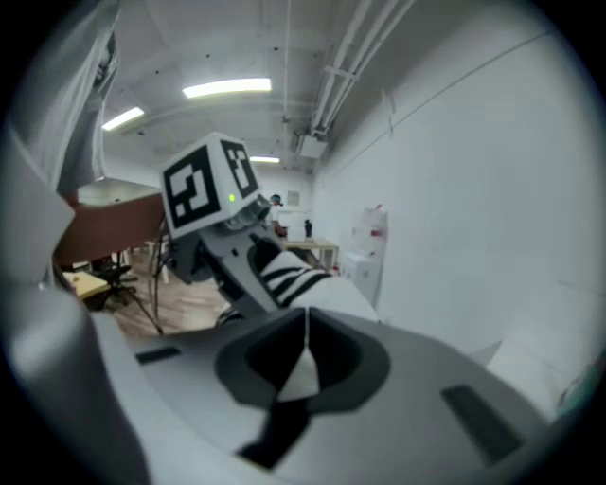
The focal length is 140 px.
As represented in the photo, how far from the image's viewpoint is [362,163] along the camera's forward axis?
5.495ft

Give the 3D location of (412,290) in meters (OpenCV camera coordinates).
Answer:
(0.775, 0.386, 0.875)

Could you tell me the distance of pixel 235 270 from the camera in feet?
0.370

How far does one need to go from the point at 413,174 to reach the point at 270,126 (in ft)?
11.213

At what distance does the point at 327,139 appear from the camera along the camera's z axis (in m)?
2.600

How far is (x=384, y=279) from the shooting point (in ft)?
3.947

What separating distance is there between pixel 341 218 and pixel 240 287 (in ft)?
7.879

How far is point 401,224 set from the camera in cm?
105.0

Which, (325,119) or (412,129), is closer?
(412,129)

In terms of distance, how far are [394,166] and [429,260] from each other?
34.31 inches

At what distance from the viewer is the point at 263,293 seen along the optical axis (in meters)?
0.124

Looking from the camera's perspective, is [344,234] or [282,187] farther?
[282,187]

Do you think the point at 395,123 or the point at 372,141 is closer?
the point at 395,123

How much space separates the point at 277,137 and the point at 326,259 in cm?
341.0

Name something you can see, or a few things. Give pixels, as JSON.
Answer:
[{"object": "garment", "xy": [302, 365]}]

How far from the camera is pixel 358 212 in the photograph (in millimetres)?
1308

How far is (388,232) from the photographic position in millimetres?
1200

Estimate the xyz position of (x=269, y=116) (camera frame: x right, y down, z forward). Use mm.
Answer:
(-821, -2662, 2491)
